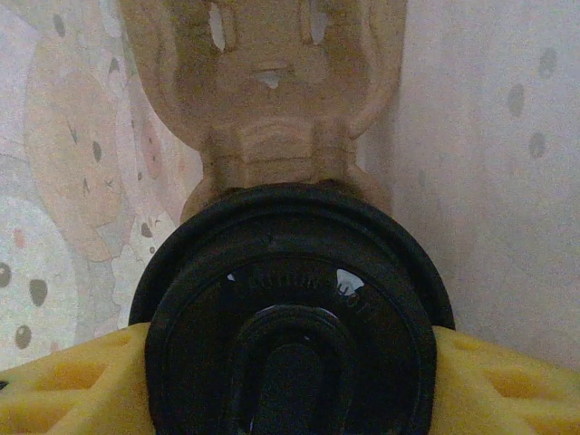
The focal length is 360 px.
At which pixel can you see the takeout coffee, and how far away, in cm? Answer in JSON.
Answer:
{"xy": [290, 290], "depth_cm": 7.6}

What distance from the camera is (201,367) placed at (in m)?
0.08

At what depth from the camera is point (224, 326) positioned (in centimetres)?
7.6

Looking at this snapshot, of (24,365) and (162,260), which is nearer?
(24,365)

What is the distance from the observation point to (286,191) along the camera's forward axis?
0.09 metres

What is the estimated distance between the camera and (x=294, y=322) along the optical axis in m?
0.07

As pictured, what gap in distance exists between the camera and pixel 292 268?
7.5 cm

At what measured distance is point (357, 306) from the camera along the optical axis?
76mm

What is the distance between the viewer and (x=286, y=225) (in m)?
0.08

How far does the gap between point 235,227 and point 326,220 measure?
0.074ft

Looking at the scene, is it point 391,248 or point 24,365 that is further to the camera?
point 391,248

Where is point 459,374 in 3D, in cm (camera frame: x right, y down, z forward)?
(3.4, 3.2, 7.1)

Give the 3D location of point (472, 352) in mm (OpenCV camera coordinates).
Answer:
(40, 29, 77)

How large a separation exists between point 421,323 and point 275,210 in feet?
0.14

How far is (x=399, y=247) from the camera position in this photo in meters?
0.09

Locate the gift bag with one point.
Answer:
(489, 181)

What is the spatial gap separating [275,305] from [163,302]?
0.02 metres
